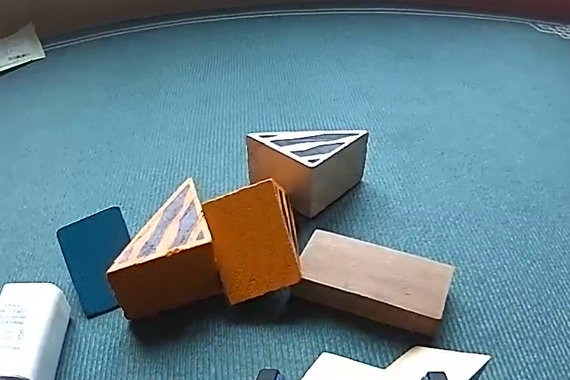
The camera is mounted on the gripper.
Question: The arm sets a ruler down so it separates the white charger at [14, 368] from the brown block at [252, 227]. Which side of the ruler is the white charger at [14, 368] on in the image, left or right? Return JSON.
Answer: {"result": "left"}

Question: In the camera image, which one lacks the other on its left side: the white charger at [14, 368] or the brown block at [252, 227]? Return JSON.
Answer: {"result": "the white charger"}

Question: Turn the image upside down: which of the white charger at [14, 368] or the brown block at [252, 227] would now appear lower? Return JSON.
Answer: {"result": "the brown block"}

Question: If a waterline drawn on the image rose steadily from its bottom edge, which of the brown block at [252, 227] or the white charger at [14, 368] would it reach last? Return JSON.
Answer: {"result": "the brown block"}

